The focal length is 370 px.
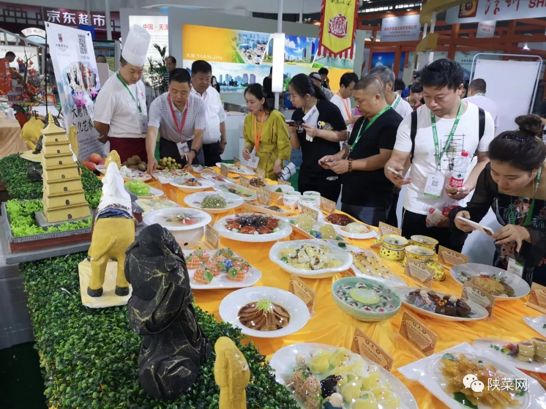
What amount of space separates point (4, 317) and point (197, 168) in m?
1.83

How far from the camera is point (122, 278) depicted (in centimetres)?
130

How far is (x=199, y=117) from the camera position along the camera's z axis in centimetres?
344

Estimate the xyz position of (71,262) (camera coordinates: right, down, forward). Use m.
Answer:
(-0.86, 0.25, 1.57)

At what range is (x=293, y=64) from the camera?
10.1 metres

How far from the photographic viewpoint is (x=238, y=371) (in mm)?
713

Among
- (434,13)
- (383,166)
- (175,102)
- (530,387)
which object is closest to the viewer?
(530,387)

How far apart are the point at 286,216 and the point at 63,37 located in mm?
2230

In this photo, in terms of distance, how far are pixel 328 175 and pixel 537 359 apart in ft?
7.41

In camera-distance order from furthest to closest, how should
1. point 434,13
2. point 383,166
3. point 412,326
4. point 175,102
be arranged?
1. point 434,13
2. point 175,102
3. point 383,166
4. point 412,326

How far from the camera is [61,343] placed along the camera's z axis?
3.65ft

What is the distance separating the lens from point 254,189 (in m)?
2.91

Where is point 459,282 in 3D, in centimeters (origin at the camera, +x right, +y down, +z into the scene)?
(88, 37, 174)

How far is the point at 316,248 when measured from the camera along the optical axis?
1.85m

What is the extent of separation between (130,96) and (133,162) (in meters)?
0.56

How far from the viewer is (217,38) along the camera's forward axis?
28.1 feet

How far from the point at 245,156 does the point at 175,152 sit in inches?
28.5

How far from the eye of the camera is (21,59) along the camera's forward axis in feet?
24.2

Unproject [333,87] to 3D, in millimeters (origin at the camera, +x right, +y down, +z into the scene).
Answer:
(1820, -3541, 11109)

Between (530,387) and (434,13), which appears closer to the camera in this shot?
(530,387)

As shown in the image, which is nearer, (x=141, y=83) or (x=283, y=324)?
(x=283, y=324)

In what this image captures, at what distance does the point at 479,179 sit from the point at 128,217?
1698mm

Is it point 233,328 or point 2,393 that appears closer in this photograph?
point 233,328
